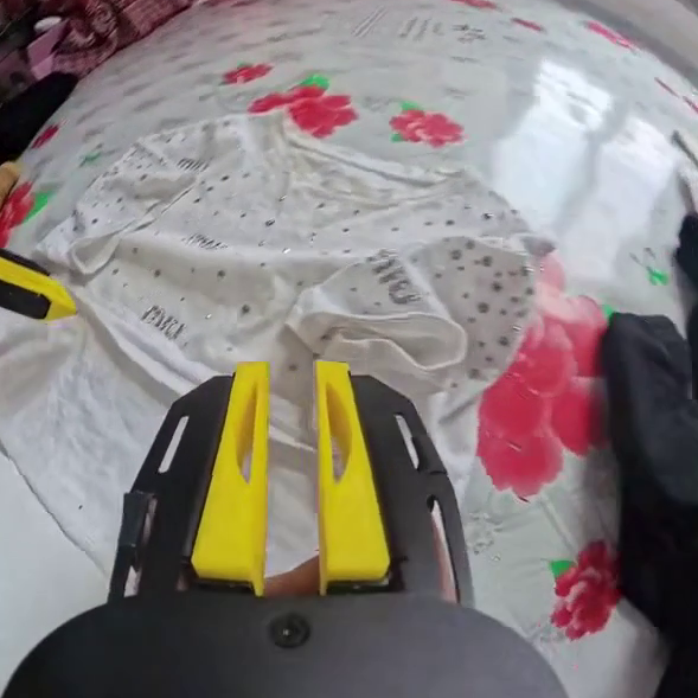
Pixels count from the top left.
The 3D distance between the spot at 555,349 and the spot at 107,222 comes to 422 mm.
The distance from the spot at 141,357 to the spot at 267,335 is 105 mm.
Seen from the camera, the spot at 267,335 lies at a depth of 231 mm.
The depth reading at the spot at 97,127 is 376 mm.
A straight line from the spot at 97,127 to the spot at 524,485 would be 713 mm long.
